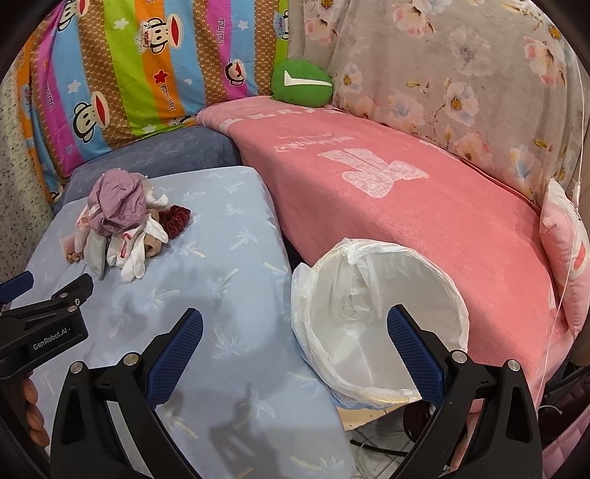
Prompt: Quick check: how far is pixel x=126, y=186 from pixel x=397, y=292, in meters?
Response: Around 0.503m.

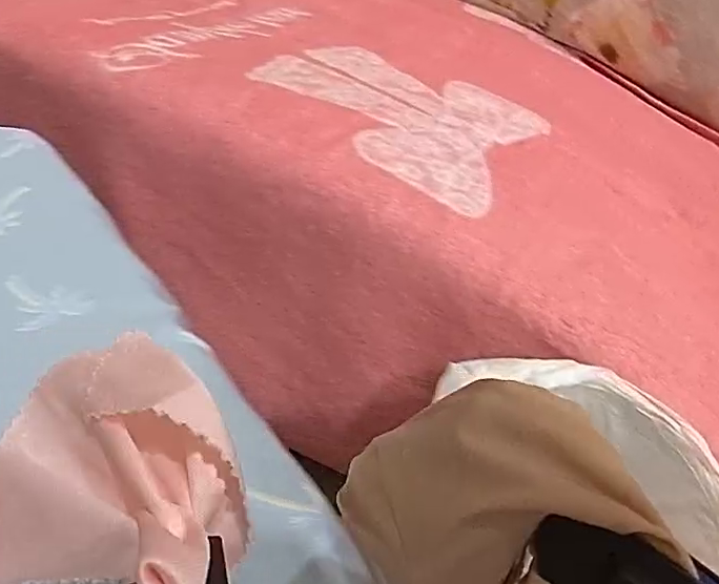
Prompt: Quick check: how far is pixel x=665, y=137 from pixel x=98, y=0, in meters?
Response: Around 0.686m.

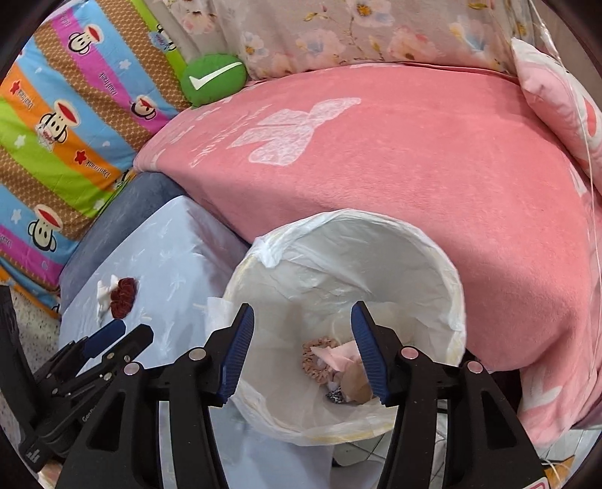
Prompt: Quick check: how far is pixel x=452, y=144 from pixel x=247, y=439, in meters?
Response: Around 0.447m.

